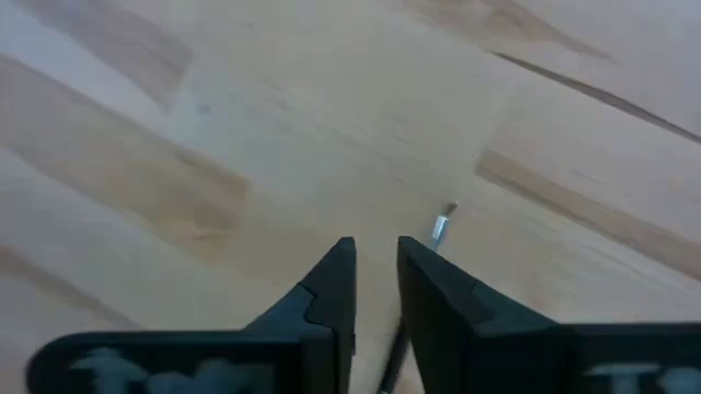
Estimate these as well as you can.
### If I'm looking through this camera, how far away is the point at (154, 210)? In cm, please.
about 16 cm

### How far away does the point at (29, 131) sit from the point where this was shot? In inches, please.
about 7 in

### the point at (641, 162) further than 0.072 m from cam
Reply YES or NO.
YES

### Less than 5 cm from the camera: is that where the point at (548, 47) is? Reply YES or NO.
NO

